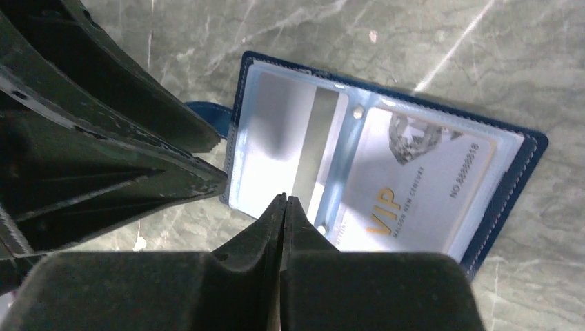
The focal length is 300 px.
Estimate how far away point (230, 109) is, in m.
0.199
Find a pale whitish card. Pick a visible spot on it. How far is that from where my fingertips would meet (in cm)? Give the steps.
Where the fingertips would meet: pixel (286, 201), depth ≈ 14.9 cm
Pale whitish card: pixel (407, 199), depth ≈ 14.7 cm
Forward = object depth − fingertip depth = 14.7 − 14.9 = -0.2 cm
Right of the fingertips ≈ 6.0 cm
Down from the fingertips ≈ -0.1 cm
Distance = √(forward² + right² + down²) = √((-0.2)² + 6.0² + (-0.1)²) = 6.0 cm
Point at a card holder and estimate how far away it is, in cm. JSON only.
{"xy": [405, 170], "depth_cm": 14.6}
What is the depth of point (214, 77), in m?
0.199
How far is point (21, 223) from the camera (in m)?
0.105
